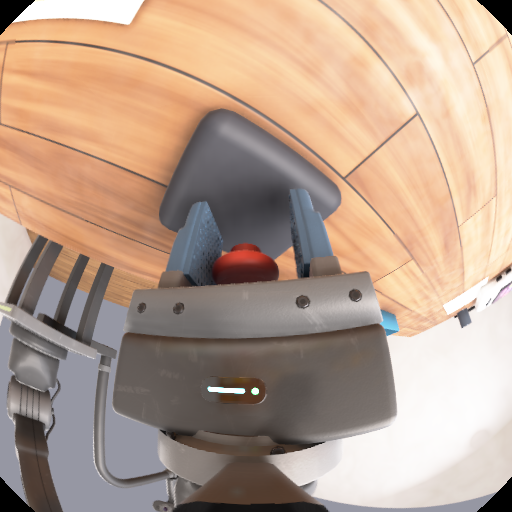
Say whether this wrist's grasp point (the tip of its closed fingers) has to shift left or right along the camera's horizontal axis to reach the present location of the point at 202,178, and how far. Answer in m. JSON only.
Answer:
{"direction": "left", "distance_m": 0.031}

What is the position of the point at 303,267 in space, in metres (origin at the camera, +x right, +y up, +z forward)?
(0.020, -0.005, 0.082)

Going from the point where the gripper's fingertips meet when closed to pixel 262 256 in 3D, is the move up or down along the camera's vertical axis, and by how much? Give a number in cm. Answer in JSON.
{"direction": "down", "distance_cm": 2.5}

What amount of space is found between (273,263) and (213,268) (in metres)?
0.032

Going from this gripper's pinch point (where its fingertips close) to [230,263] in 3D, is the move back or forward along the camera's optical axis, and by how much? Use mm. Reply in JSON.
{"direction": "back", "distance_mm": 30}

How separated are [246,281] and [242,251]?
0.76 inches

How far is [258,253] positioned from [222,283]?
0.028 m

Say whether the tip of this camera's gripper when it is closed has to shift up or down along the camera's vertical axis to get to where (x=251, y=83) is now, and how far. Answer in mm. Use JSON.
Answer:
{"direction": "up", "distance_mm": 82}

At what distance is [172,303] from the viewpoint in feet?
0.228

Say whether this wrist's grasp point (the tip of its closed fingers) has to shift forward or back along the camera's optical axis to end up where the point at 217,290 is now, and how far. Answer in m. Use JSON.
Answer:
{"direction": "back", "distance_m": 0.059}

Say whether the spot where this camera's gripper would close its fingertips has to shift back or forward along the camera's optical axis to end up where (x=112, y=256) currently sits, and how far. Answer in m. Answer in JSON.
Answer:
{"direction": "forward", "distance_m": 0.098}

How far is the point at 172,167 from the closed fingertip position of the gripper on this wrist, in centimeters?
7.8

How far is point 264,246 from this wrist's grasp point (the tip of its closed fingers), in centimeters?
4.8

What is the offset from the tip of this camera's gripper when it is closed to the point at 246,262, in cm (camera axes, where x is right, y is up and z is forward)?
(-0.2, -2.8, -3.1)

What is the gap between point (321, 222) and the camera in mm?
91

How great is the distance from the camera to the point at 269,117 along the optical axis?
113mm

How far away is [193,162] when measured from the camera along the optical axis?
0.362 ft

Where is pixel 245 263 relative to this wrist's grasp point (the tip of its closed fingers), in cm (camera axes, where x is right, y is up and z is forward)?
(-0.3, -2.8, -3.1)

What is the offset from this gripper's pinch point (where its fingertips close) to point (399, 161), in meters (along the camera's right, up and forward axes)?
(0.125, 0.056, 0.002)

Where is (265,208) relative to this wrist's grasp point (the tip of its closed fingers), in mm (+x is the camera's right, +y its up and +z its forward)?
(9, 9, 11)
